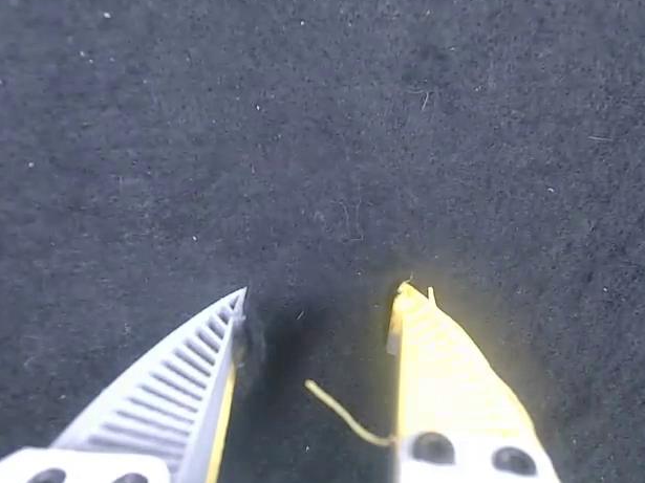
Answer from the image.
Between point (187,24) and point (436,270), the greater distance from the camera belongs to point (436,270).
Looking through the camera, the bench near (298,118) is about 13.5 centimeters away.
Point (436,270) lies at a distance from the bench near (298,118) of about 6.2 centimeters.
